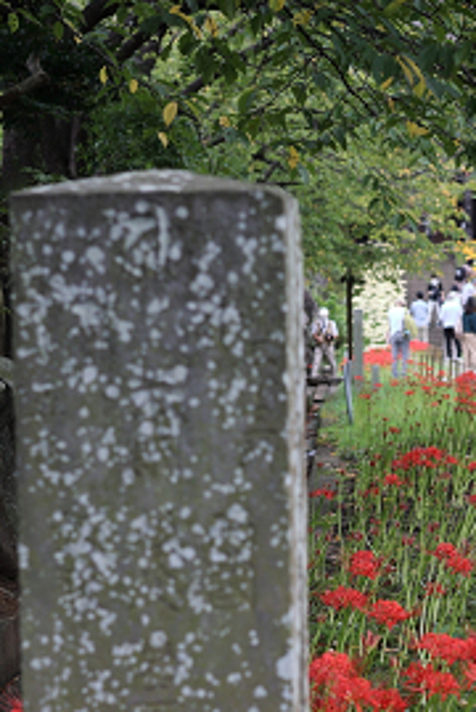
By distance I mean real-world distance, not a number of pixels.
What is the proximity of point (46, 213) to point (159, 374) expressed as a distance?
1.07ft

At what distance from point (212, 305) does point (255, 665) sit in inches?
24.2

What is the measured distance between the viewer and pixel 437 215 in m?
19.0

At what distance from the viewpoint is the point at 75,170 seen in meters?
11.7

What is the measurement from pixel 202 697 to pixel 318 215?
12682mm

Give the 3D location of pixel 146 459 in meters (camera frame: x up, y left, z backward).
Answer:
(-0.18, 0.15, -2.14)

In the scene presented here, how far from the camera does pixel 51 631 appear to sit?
2.15m

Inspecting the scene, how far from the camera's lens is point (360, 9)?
559 cm

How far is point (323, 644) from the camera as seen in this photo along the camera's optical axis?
5706 mm

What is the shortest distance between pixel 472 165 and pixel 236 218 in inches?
197

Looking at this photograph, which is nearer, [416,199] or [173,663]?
[173,663]

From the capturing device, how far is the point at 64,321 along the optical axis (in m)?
2.17

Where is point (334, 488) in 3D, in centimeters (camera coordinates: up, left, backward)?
(-93, -68, -879)

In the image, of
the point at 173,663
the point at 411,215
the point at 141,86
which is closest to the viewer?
the point at 173,663

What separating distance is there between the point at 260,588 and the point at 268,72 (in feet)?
35.1

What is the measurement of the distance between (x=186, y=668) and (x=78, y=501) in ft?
1.11

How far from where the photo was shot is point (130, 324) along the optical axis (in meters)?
2.15

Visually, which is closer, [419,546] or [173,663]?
[173,663]

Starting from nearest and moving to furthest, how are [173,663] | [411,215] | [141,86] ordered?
[173,663]
[141,86]
[411,215]

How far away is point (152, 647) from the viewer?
6.97 feet

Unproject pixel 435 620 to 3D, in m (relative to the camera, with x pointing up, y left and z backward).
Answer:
(-1.29, -0.96, -5.98)

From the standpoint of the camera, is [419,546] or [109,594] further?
[419,546]

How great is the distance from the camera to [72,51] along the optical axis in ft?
31.7
